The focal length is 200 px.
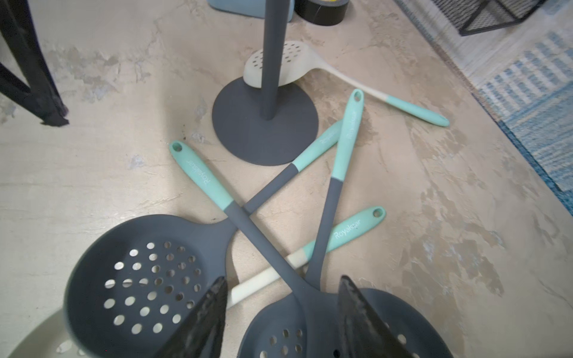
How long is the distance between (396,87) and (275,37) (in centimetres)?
25.5

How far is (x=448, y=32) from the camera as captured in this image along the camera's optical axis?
1.314 ft

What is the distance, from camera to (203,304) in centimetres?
7.6

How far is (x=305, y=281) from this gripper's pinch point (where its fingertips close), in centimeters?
10.5

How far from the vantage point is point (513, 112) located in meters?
0.341

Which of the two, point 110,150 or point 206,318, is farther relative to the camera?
point 110,150

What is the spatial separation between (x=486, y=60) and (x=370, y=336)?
19.98 inches

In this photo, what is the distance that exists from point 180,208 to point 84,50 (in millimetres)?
256

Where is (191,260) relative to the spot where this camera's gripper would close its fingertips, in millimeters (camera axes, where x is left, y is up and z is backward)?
(83, -19, -84)

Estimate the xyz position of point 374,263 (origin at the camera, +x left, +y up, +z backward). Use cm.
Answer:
(-10.0, -8.8, -22.0)

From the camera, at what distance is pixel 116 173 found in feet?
0.711

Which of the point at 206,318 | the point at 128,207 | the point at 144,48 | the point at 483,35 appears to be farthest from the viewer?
the point at 483,35

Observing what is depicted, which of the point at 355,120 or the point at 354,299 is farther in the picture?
the point at 355,120

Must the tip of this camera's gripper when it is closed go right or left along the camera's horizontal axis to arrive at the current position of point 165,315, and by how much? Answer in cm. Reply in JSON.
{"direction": "left", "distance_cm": 8.8}

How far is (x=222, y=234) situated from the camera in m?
0.201

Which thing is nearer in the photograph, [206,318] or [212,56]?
[206,318]

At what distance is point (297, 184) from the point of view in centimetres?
24.2

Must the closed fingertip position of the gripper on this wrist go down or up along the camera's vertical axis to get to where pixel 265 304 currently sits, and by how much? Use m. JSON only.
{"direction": "down", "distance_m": 0.063}

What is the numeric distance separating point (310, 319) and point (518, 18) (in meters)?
0.487

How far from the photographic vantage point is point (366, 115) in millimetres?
300

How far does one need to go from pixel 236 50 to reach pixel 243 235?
26.3 cm

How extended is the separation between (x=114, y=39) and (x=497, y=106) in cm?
63.1

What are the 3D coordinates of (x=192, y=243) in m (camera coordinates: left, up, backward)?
(0.085, -0.058, -0.188)

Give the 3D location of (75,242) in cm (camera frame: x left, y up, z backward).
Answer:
(19.4, -5.7, -18.7)

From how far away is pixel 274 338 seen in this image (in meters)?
0.172

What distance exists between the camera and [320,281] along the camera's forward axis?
0.677ft

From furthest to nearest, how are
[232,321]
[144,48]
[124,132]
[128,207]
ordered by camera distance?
[144,48]
[124,132]
[128,207]
[232,321]
